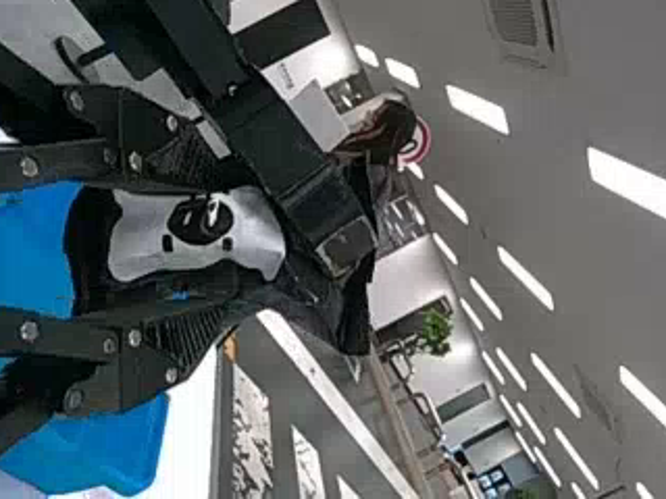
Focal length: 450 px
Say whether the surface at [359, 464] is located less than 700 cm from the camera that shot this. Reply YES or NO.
YES

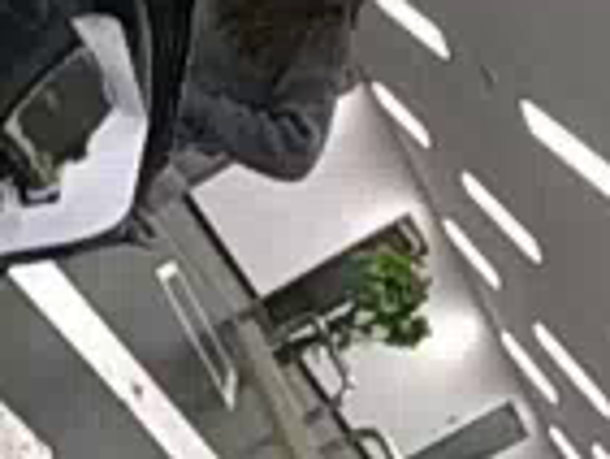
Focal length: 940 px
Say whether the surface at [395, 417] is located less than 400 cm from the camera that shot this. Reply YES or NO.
NO

